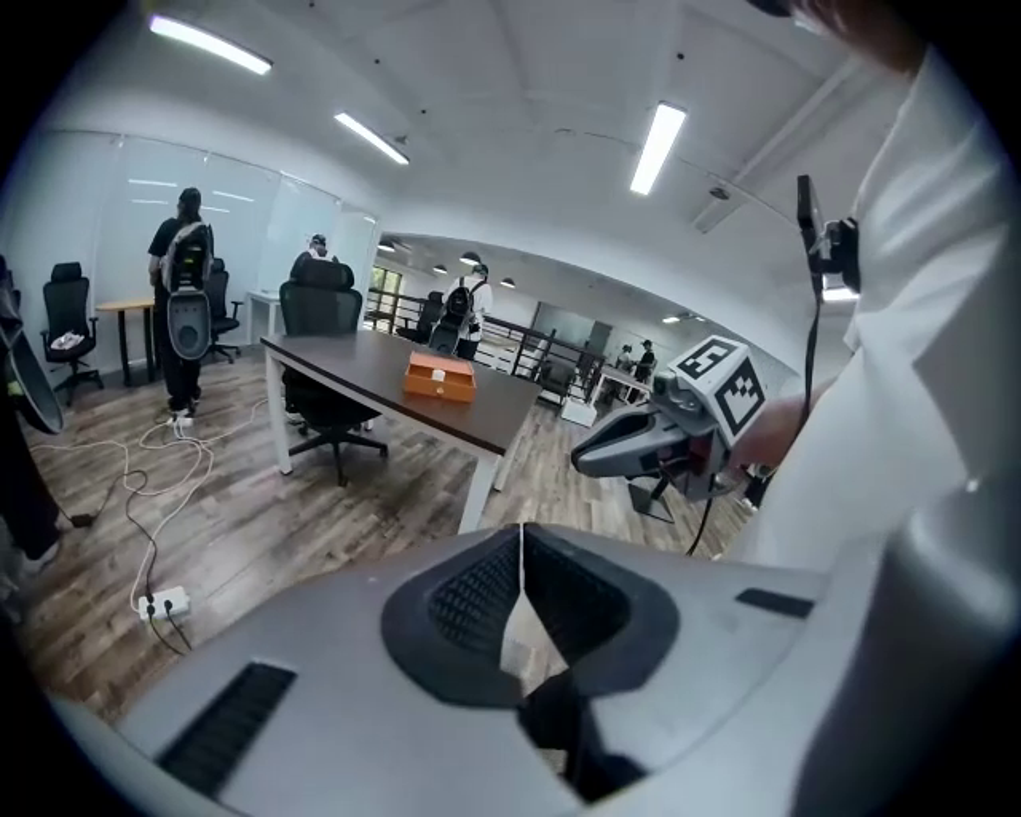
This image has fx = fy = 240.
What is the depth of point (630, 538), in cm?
149.4
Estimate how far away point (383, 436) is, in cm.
174.3
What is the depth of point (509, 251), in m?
3.60
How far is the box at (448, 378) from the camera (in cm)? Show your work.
Actual size ≈ 26.4 cm
Endpoints: (407, 371), (475, 383)
Apparent size = √((475 - 407)² + (383 - 371)²) = 69 px
Distance = focal length × actual size / apparent size = 240 × 26.4 / 69 = 91.8 cm
